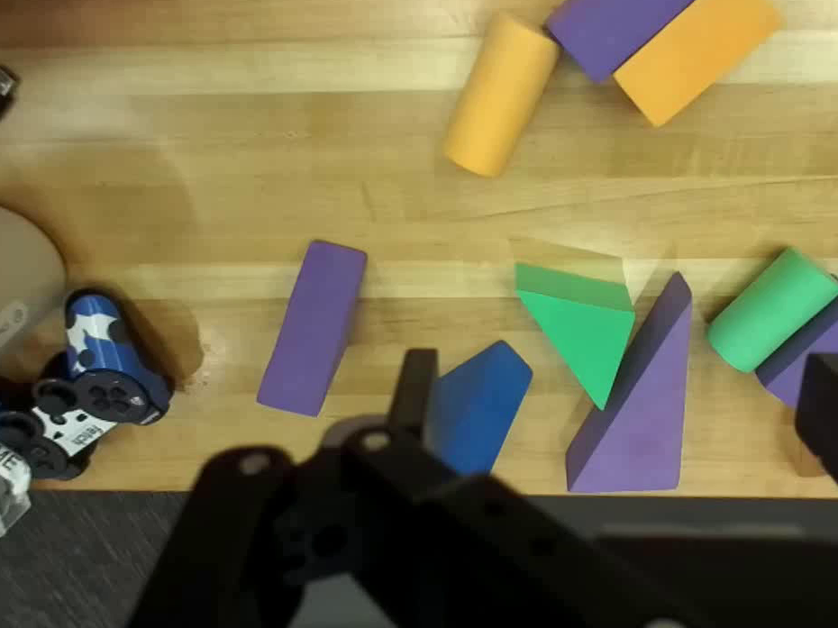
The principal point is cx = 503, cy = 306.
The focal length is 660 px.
Prompt: Camera-frame coordinates of the long purple wedge (x right, y down, z forward), in inches?
Response: (3.5, 2.7, 16.5)

